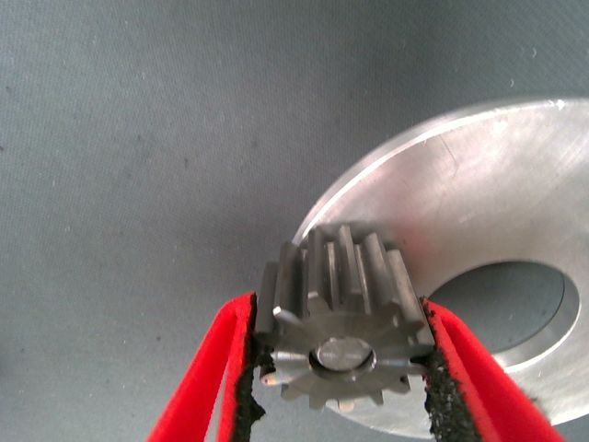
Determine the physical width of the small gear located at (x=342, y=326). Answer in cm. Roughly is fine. Around 4 centimetres across.
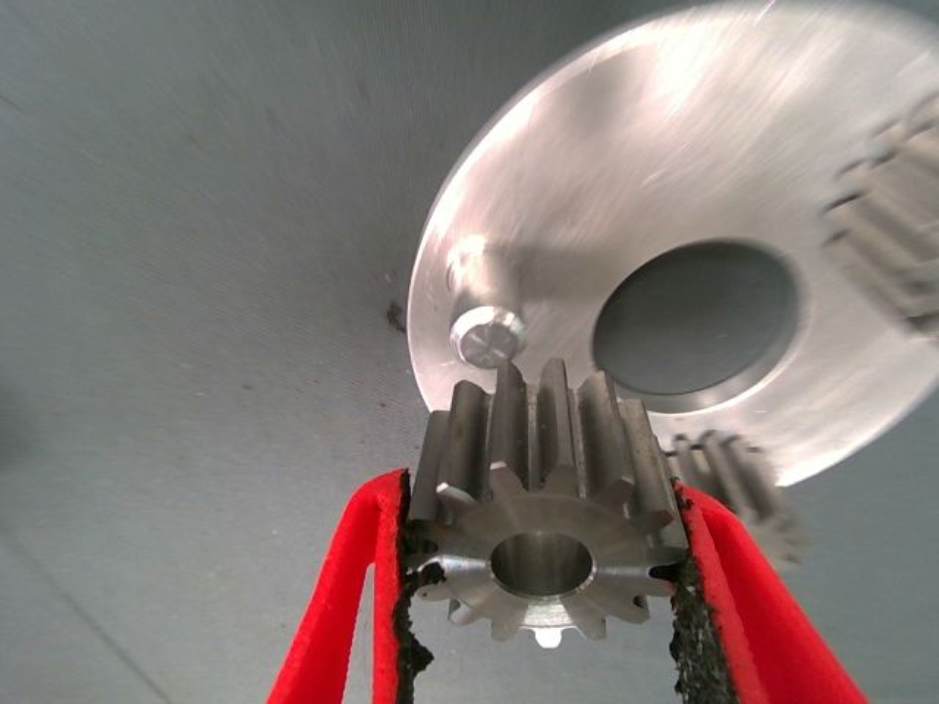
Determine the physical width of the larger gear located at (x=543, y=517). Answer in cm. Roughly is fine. Around 4 centimetres across.
